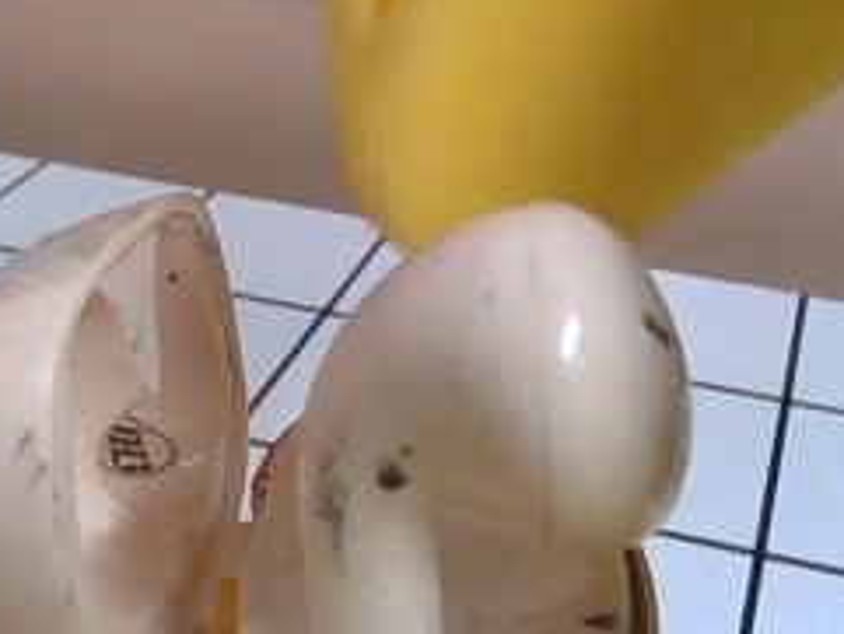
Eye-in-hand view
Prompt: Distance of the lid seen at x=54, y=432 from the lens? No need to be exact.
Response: About 6 cm.

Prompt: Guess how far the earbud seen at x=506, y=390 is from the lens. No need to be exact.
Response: About 6 cm.

